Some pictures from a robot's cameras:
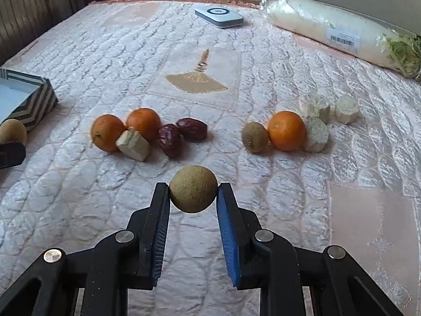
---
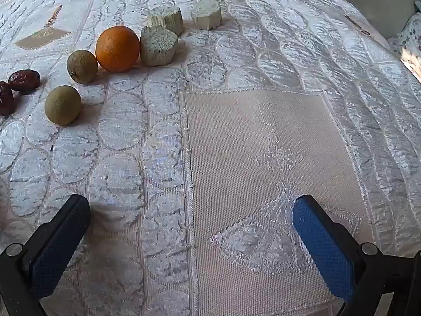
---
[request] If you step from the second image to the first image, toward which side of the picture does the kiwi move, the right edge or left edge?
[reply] right edge
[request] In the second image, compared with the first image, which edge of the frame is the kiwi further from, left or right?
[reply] right
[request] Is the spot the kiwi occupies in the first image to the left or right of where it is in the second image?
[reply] right
